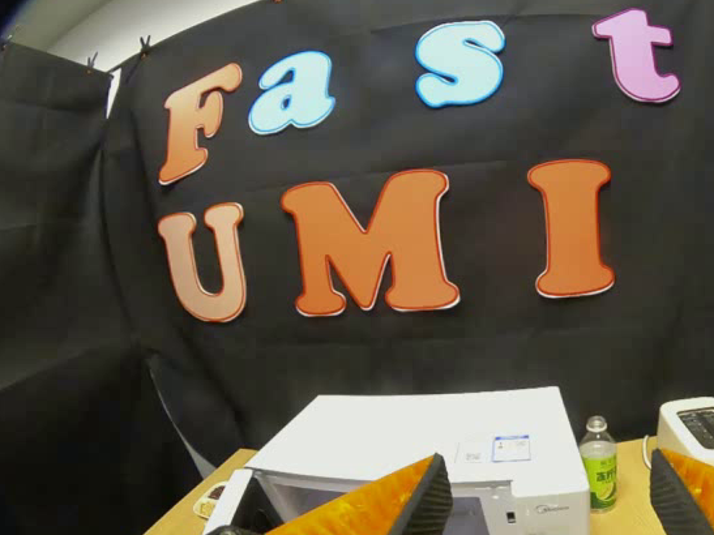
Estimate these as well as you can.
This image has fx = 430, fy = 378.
<question>Tell me how far into the scene the spot at pixel [547, 458] sits, measured from the camera.</question>
<answer>39.1 cm.</answer>
<question>does the camera sit more than 35 cm from the spot at pixel [606, 184]
Answer yes or no.</question>
<answer>Yes.</answer>
<question>Which is the far one, the spot at pixel [440, 25] or the spot at pixel [466, 466]?</question>
<answer>The spot at pixel [440, 25].</answer>
<question>please estimate depth for the spot at pixel [231, 470]</question>
<answer>92.4 cm.</answer>
